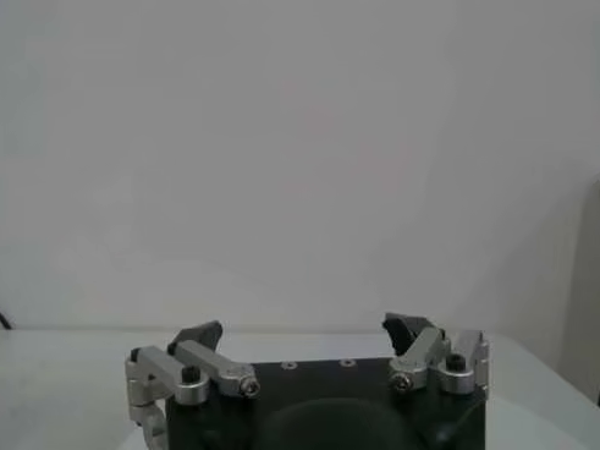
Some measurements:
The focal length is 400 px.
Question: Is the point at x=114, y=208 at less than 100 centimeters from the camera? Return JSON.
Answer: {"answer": true}

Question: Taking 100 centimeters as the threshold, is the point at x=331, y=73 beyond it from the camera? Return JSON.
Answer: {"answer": false}

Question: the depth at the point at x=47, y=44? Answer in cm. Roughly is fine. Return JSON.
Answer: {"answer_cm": 53}

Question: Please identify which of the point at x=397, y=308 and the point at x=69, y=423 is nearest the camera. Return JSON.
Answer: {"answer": "point at x=69, y=423"}

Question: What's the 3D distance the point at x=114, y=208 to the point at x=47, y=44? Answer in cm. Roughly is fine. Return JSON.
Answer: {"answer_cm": 23}

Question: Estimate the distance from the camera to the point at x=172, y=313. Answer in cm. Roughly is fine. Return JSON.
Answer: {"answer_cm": 58}

